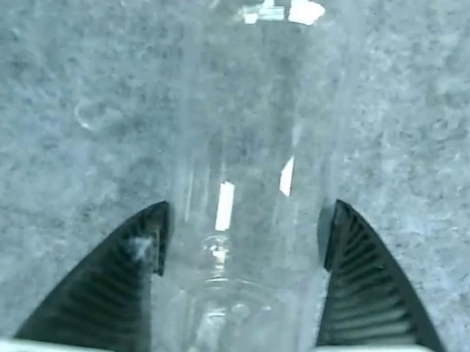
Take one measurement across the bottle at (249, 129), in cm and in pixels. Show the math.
Physical size ≈ 4.7 cm
Opposite edges: (181, 120), (341, 142)
Size in the image = sqrt((341 - 181)^2 + (142 - 120)^2) = 162 px
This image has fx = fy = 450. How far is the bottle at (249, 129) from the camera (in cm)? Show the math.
Depth = focal length * physical size / size in the image = 450 * 4.7 / 162 = 13.1 cm
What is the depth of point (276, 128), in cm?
12.8
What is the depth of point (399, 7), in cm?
12.5
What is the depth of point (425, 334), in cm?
8.0
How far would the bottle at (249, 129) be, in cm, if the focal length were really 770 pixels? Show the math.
Depth = focal length * physical size / size in the image = 770 * 4.7 / 162 = 22.3 cm
